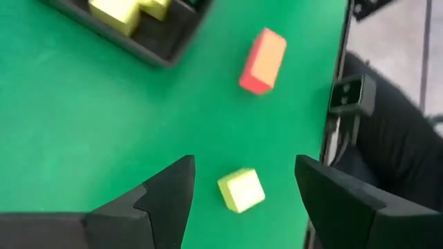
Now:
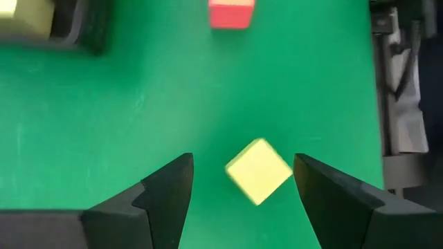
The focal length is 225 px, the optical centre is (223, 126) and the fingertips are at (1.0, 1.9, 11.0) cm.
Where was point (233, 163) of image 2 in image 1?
[228, 179]
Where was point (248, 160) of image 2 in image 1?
[241, 180]
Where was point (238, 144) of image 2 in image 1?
[231, 167]
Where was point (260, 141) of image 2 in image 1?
[253, 170]
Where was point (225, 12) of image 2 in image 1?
[254, 81]
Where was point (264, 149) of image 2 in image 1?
[254, 176]
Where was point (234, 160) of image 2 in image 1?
[230, 178]
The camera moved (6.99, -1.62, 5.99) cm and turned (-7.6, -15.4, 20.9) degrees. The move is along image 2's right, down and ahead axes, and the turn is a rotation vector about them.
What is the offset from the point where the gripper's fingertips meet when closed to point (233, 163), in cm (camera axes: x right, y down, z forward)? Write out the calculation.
Same point in image 1: (228, 179)
Lens distortion: small
Corrected for the turn = (228, 179) rotated by (7.6, 15.4, -20.9) degrees = (302, 134)
Disparity in x = 302 − 233 = 69 px
Pixels from centre = 302 − 223 = 79 px
Depth = (focal length × move right − pixels from centre × move ahead) / disparity = (225 × 6.99 − 79 × 5.99) / 69 = (1572.75 − 473.21) / 69 = 1099.54 / 69 = 15.9 cm
Right of the camera = (x − centre x) × depth / focal length = (233 − 223) × 15.9 / 225 = 0.7 cm
Down from the camera = (y − centre y) × depth / focal length = (163 − 126) × 15.9 / 225 = 2.6 cm
From the fingertips = (right, down, depth) − fingertips = (0.7, 2.6, 15.9) − (1.0, 1.9, 11.0) = (-0.3, 0.7, 4.9) cm
Between the fingers? no
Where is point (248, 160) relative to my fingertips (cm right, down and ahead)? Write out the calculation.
Same point in image 1: (241, 180)
Lens distortion: small
Corrected for the turn = (241, 180) rotated by (7.6, 15.4, -20.9) degrees = (316, 131)
Disparity in x = 316 − 248 = 68 px
Pixels from centre = 316 − 223 = 93 px
Depth = (focal length × move right − pixels from centre × move ahead) / disparity = (225 × 6.99 − 93 × 5.99) / 68 = (1572.75 − 557.07) / 68 = 1015.68 / 68 = 14.9 cm
Right of the camera = (x − centre x) × depth / focal length = (248 − 223) × 14.9 / 225 = 1.7 cm
Down from the camera = (y − centre y) × depth / focal length = (160 − 126) × 14.9 / 225 = 2.3 cm
From the fingertips = (right, down, depth) − fingertips = (1.7, 2.3, 14.9) − (1.0, 1.9, 11.0) = (0.7, 0.4, 3.9) cm
Between the fingers? no
